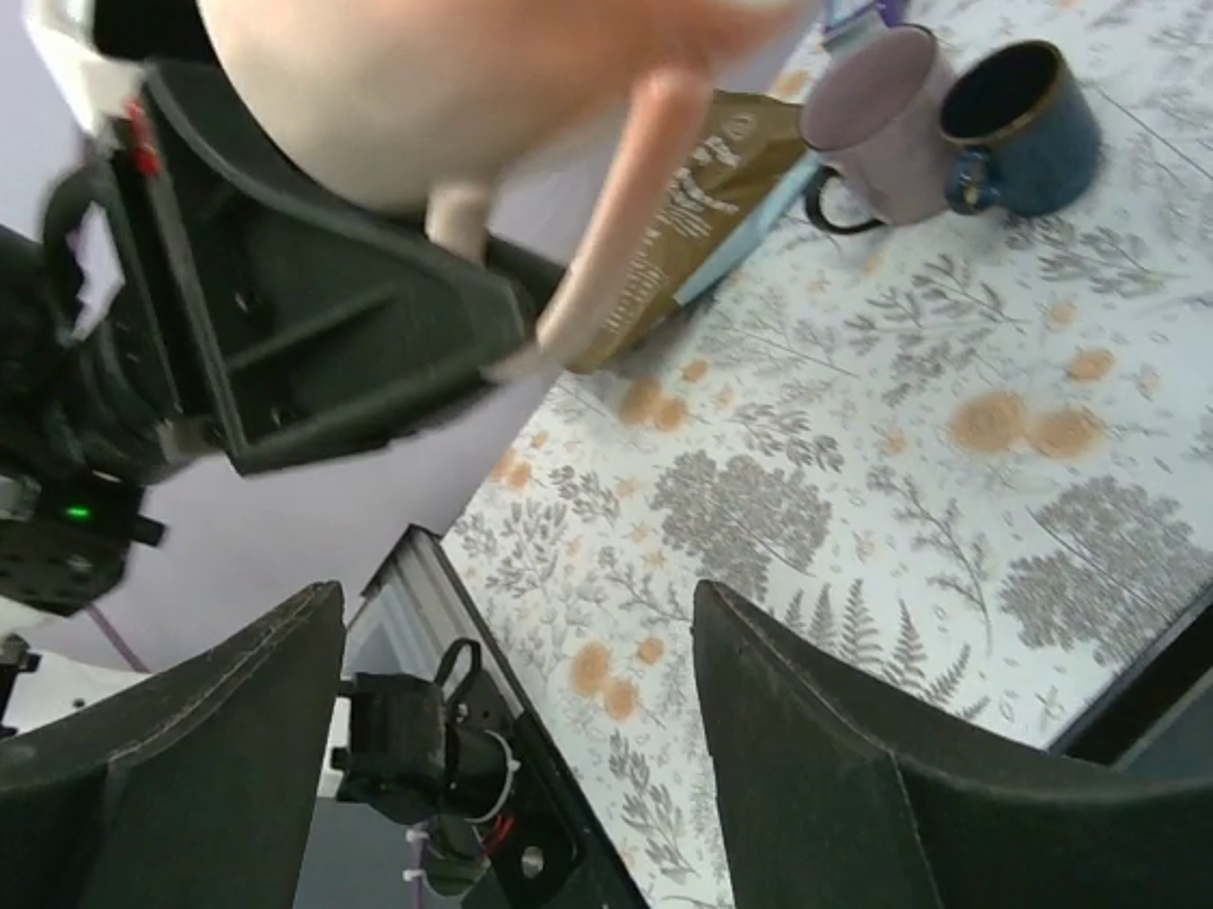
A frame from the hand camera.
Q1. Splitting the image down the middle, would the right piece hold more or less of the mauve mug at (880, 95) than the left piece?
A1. more

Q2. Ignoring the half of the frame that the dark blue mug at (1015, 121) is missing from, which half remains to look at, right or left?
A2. right

